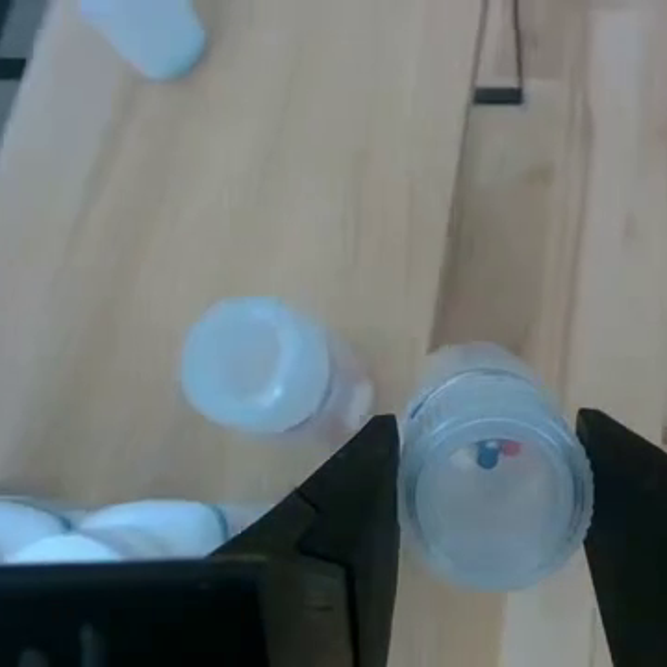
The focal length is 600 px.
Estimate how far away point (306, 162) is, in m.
0.220
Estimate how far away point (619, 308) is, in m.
0.332
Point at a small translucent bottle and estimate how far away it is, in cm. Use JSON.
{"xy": [495, 471], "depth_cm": 9.4}
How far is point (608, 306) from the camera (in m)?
0.333
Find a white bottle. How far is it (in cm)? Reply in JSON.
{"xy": [152, 28], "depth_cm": 22.1}
